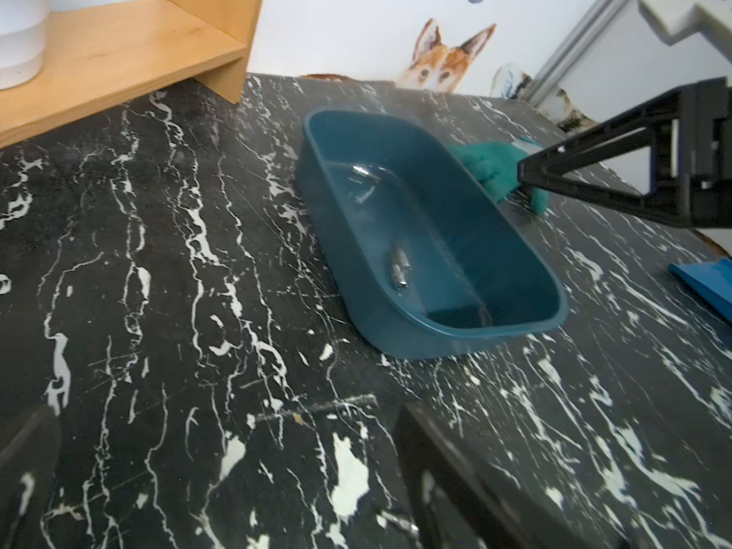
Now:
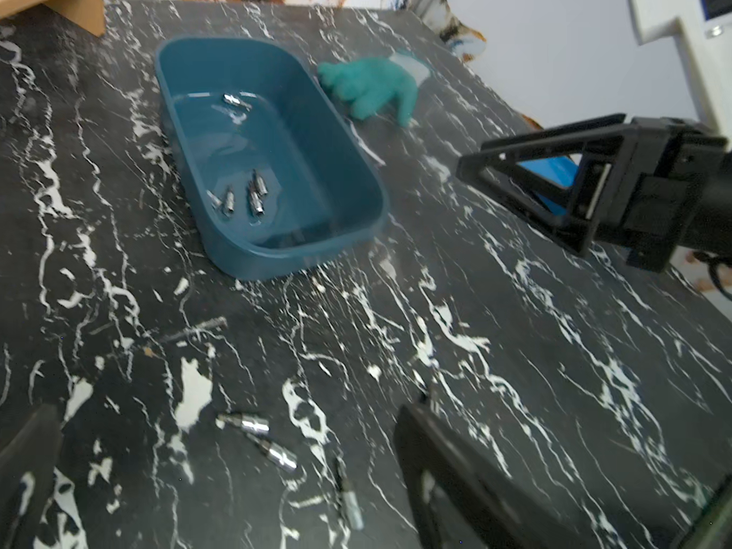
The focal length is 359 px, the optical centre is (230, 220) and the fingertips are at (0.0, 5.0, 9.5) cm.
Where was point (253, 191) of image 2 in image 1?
[394, 263]
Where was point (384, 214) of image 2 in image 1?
[564, 307]
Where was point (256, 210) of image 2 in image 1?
[399, 282]
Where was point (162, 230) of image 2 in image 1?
[302, 290]
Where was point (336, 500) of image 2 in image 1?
out of view
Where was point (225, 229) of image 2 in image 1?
[390, 294]
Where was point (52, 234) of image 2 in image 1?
[202, 279]
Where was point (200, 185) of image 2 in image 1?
[362, 246]
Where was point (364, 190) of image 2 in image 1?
[526, 276]
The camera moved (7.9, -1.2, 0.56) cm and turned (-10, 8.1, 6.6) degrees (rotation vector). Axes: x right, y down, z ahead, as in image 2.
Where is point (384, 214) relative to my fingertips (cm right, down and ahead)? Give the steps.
Match in image 1: (564, 307)
Lens distortion: small
With the camera's turn undone = (564, 307) rotated by (10, -8.1, -6.6) degrees = (479, 206)
Disparity in x = 479 - 384 = 95 px
Pixels from centre = 479 - 230 = 249 px
Depth = (focal length · move right - pixels from centre · move ahead) / disparity = (359 · 7.9 - 249 · 0.56) / 95 = (2836.1 - 139.44) / 95 = 2696.66 / 95 = 28.4 cm
Right of the camera = (x - centre x) · depth / focal length = (384 - 230) · 28.4 / 359 = 12.2 cm
Down from the camera = (y - centre y) · depth / focal length = (214 - 220) · 28.4 / 359 = -0.5 cm
From the fingertips = (right, down, depth) - fingertips = (12.2, -0.5, 28.4) - (0.0, 5.0, 9.5) = (12.2, -5.5, 18.9) cm
Between the fingers? no
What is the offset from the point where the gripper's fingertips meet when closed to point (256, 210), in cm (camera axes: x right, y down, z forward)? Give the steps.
Match in image 1: (399, 282)
Lens distortion: small
With the camera's turn undone = (399, 282) rotated by (10, -8.1, -6.6) degrees = (341, 201)
Disparity in x = 341 - 256 = 85 px
Pixels from centre = 341 - 230 = 111 px
Depth = (focal length · move right - pixels from centre · move ahead) / disparity = (359 · 7.9 - 111 · 0.56) / 85 = (2836.1 - 62.16) / 85 = 2773.94 / 85 = 32.6 cm
Right of the camera = (x - centre x) · depth / focal length = (256 - 230) · 32.6 / 359 = 2.4 cm
Down from the camera = (y - centre y) · depth / focal length = (210 - 220) · 32.6 / 359 = -0.9 cm
From the fingertips = (right, down, depth) - fingertips = (2.4, -0.9, 32.6) - (0.0, 5.0, 9.5) = (2.4, -5.9, 23.1) cm
Between the fingers? no
